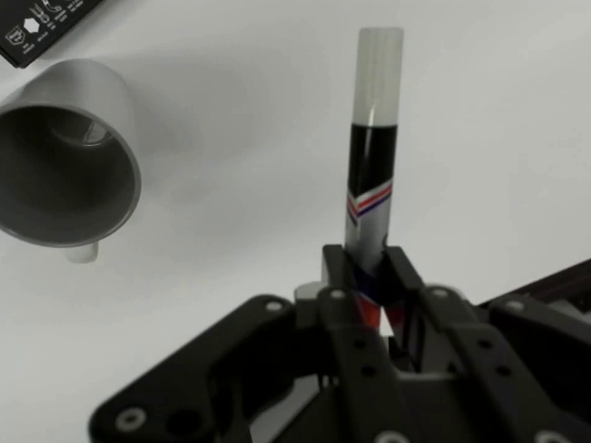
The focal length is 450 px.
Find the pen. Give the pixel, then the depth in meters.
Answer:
[372,161], 0.146 meters

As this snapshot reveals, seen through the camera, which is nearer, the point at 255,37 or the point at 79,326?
the point at 255,37

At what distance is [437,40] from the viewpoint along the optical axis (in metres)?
0.382

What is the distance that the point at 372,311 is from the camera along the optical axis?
162 millimetres

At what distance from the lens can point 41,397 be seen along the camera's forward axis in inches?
18.61

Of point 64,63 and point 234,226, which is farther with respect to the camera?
point 234,226

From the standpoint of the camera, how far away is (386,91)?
14.0cm

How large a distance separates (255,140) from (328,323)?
29.4 centimetres

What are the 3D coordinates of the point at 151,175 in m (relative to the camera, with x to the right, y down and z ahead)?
(-0.121, -0.039, 0.376)

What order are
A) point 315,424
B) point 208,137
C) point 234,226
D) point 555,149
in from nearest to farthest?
point 315,424 < point 208,137 < point 234,226 < point 555,149

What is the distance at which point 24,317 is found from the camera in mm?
415

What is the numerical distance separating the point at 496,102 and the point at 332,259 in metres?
0.351

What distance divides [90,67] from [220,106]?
99 millimetres

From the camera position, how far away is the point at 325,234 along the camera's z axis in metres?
0.459

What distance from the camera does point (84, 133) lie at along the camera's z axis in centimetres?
33.1

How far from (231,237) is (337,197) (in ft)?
0.355

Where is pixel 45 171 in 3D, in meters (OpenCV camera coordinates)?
(-0.162, -0.033, 0.289)

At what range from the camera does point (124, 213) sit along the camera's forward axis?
247 millimetres
